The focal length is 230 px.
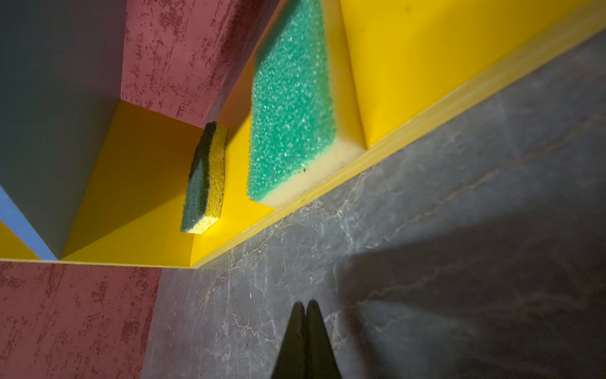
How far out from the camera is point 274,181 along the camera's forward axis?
11.3 centimetres

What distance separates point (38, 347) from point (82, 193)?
480mm

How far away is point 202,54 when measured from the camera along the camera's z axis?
41.9cm

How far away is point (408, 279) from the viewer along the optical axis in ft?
0.27

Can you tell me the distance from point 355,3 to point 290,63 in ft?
0.15

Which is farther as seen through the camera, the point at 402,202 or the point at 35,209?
the point at 35,209

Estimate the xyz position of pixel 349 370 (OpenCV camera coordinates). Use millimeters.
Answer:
(18, 67, 95)

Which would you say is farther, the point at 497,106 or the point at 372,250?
the point at 372,250

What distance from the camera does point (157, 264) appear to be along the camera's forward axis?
10.84 inches

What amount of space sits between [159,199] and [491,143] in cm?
32.9

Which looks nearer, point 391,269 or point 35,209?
point 391,269

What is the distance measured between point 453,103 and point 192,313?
0.32 metres

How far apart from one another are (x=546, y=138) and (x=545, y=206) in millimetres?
17

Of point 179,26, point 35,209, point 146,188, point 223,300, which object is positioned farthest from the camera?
point 179,26

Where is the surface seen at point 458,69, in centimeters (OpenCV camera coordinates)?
(4.8, -3.5, 7.1)

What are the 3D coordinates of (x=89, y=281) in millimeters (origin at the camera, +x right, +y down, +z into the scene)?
(-493, 199, 537)

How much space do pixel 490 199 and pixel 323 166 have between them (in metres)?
0.06

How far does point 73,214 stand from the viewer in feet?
0.76

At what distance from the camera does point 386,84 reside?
93mm

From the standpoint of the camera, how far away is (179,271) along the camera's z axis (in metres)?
0.40

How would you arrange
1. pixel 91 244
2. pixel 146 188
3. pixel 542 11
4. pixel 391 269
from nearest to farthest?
1. pixel 542 11
2. pixel 391 269
3. pixel 91 244
4. pixel 146 188

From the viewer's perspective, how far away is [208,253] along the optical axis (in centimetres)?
24.3

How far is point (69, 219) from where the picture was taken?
0.22m
